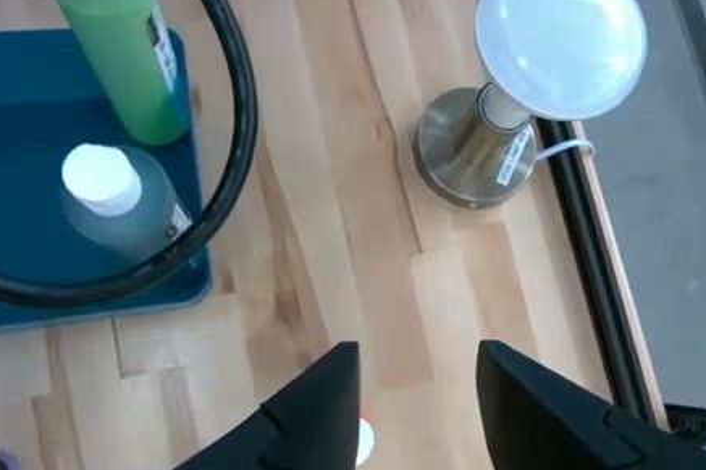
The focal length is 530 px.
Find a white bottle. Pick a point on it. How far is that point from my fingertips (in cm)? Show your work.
Where the fingertips would meet: pixel (430, 369), depth ≈ 10.9 cm
White bottle: pixel (126, 212), depth ≈ 23.7 cm
Forward = object depth − fingertip depth = 23.7 − 10.9 = 12.8 cm
Right of the fingertips ≈ -12.5 cm
Down from the fingertips ≈ -4.9 cm
Total distance = √(forward² + right² + down²) = √(12.8² + (-12.5)² + (-4.9)²) = 18.5 cm
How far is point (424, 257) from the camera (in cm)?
41.6
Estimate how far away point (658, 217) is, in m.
1.47
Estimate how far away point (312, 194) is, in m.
0.41
